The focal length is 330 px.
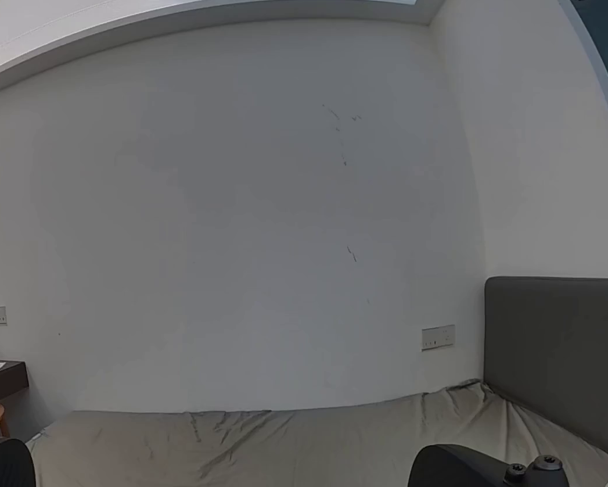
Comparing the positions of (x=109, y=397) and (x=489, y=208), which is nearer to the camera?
(x=109, y=397)

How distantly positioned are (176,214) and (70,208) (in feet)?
1.733

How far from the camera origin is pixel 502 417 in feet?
3.335

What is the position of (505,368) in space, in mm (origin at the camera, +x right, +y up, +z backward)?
(895, -491, -1213)

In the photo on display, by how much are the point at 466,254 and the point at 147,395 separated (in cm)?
158.6

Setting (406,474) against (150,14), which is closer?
(406,474)

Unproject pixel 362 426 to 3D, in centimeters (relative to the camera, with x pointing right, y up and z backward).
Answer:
(24.9, -66.7, -111.3)

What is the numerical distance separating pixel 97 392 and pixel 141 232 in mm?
781

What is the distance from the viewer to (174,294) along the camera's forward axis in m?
1.282

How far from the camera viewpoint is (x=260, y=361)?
1.303 m

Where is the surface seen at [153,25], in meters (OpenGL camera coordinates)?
(-0.663, 1.108, -1.303)

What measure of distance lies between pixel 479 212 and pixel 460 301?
0.432 meters

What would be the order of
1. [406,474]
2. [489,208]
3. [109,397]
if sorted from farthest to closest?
1. [489,208]
2. [109,397]
3. [406,474]

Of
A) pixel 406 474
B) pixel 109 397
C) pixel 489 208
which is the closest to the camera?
pixel 406 474

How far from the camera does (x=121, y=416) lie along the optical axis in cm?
114.7

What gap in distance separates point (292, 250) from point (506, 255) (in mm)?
954

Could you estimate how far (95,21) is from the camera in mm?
1258

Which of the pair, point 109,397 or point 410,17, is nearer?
point 109,397

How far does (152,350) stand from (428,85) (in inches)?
72.06

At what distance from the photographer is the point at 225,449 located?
3.137ft

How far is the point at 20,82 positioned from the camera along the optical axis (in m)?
1.258

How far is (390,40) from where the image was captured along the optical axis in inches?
60.42

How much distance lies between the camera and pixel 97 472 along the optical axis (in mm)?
714
